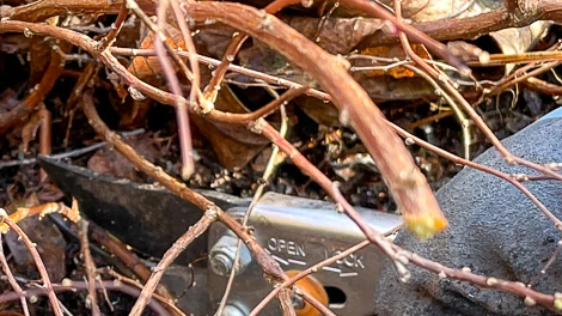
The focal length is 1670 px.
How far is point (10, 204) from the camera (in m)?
0.496
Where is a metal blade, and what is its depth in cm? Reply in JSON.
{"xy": [132, 208], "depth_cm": 46.8}
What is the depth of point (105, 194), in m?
0.472
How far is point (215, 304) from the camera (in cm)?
46.6
